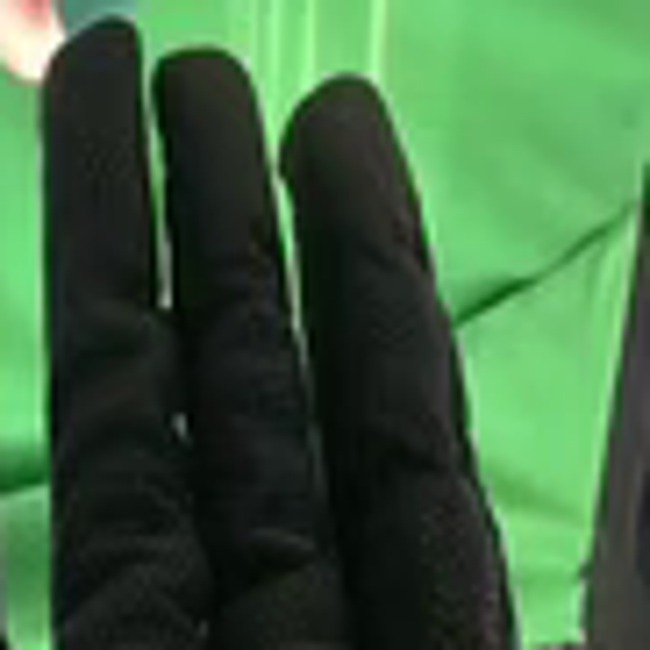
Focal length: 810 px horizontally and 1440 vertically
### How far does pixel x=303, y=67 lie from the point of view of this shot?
~163.6 cm

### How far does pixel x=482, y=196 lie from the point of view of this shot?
~177.0 cm

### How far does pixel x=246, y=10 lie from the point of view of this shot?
~159.3 cm

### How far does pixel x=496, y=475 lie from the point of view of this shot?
~188.8 cm

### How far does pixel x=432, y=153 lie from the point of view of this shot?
~172.9 cm

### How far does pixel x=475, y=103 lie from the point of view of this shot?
~173.3 cm

